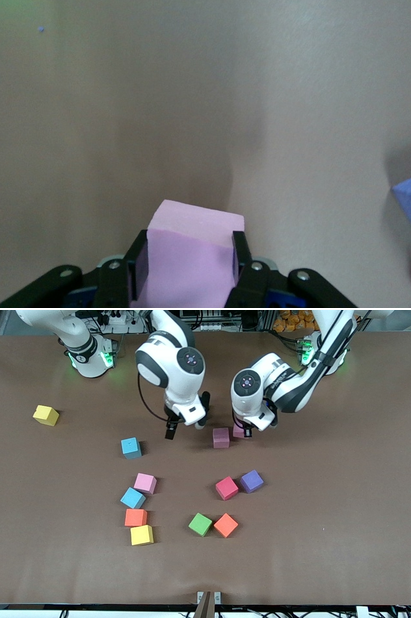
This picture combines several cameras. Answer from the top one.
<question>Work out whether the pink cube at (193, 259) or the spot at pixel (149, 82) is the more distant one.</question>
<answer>The spot at pixel (149, 82).</answer>
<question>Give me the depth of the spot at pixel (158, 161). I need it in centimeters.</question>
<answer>About 26.6 centimeters.</answer>
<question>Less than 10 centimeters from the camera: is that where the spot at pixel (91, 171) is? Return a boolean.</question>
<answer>False</answer>
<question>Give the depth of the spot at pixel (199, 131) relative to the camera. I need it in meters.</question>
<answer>About 0.258 meters.</answer>
